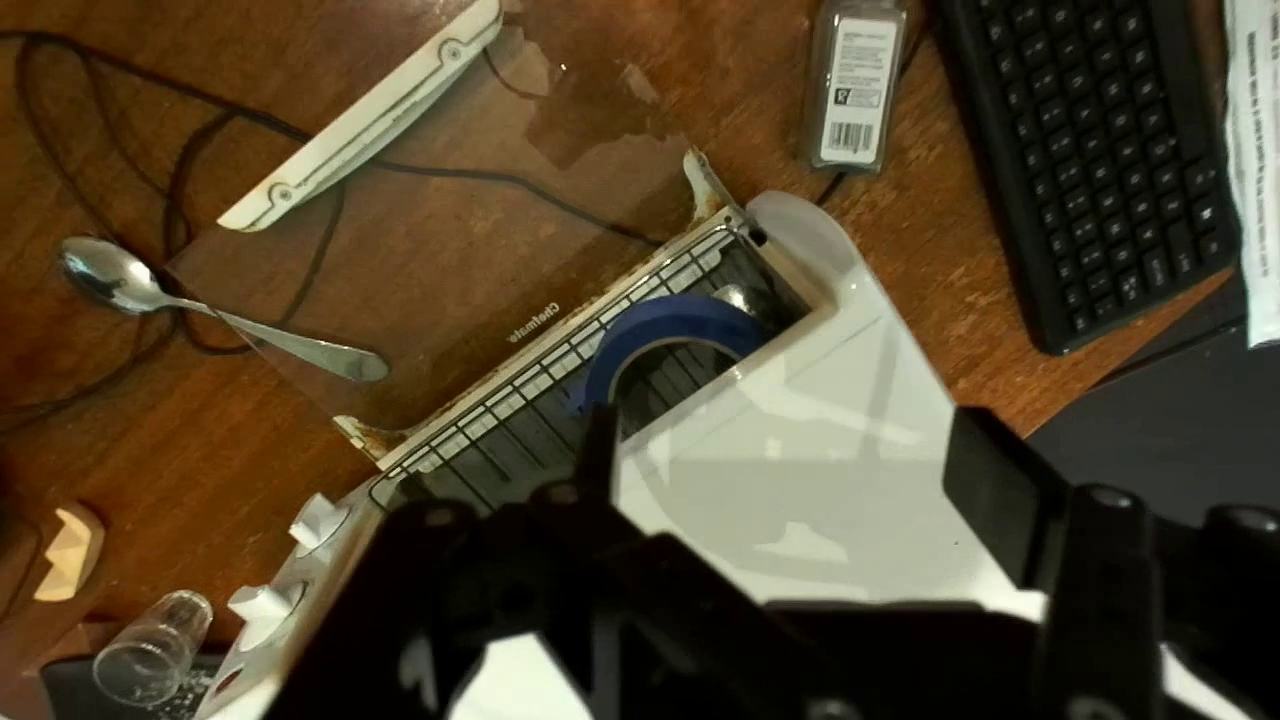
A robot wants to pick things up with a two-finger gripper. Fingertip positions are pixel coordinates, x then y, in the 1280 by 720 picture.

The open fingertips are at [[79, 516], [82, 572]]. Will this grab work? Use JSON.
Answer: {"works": false, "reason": "too_narrow"}

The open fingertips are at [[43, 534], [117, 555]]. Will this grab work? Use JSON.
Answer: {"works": true}

